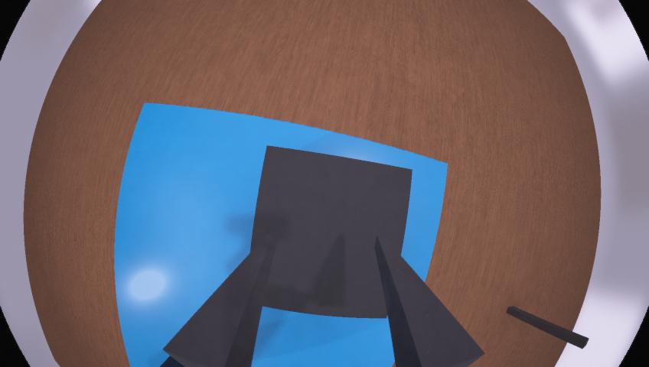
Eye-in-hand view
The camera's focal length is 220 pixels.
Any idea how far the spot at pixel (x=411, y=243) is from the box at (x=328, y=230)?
17.0 centimeters

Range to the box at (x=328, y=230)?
22.9 centimeters

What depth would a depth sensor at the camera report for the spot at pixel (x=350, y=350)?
29.7 centimeters

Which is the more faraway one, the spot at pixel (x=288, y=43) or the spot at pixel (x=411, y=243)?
The spot at pixel (x=288, y=43)

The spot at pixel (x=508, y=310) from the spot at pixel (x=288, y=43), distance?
260.7 centimeters

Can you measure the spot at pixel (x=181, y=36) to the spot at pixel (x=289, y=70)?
104.0 centimeters

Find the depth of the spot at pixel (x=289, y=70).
116.5 centimeters

